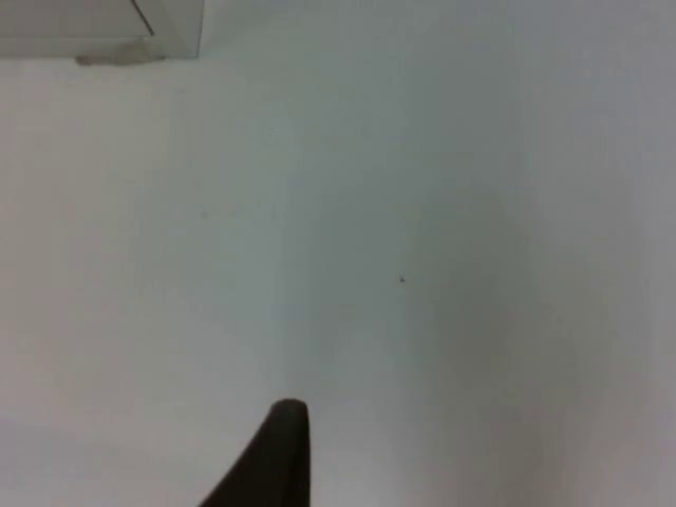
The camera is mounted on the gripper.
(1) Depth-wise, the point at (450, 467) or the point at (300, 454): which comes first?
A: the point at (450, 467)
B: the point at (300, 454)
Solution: B
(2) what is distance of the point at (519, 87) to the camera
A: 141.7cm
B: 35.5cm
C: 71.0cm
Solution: B
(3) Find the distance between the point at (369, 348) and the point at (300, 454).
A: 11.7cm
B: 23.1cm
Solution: B
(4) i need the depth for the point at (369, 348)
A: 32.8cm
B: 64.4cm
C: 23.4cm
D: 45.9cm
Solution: A
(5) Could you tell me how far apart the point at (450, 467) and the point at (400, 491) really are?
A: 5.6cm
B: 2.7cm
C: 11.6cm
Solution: B
